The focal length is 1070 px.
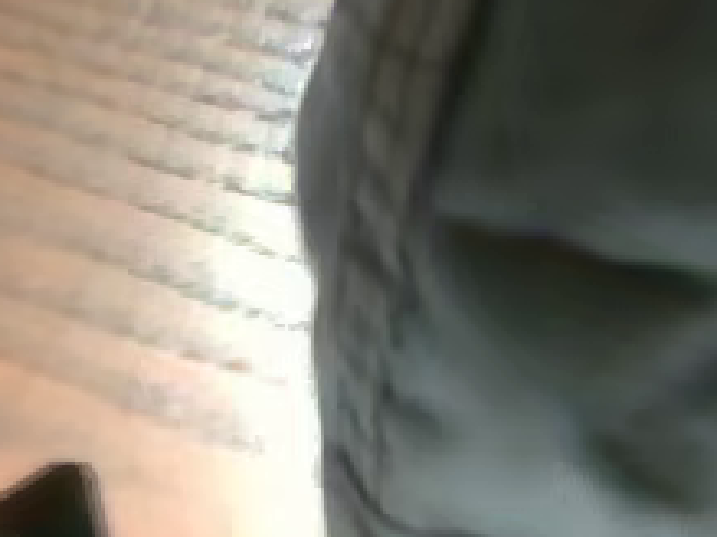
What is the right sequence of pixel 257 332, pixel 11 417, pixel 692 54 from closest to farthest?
pixel 692 54 → pixel 257 332 → pixel 11 417

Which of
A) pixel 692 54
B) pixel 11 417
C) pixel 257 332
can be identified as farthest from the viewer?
pixel 11 417

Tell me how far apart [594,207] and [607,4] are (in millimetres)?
20

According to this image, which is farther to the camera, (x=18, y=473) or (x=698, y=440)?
(x=18, y=473)

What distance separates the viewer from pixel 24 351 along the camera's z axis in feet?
0.479

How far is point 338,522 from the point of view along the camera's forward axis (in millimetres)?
136

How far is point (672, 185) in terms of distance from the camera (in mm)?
101

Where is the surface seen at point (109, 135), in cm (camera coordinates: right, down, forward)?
(-2.8, -1.6, 12.7)

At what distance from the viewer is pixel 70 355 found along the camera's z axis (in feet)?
0.470

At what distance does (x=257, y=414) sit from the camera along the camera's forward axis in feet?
0.447

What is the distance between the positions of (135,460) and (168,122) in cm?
4.7

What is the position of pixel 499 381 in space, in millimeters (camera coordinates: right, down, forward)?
(16, 12, 116)

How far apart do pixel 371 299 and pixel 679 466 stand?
0.038 metres

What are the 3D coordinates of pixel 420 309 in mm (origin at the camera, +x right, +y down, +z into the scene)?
(7, 4, 116)

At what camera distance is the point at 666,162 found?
0.100 meters

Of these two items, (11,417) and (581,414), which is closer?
(581,414)

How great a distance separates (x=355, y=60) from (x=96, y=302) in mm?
49

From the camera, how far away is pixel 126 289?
0.136 meters

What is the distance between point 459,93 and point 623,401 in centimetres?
3.7

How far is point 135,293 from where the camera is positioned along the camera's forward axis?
13.5cm

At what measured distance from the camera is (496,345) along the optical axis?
114mm

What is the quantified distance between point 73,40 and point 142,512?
63mm

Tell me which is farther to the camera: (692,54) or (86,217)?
(86,217)
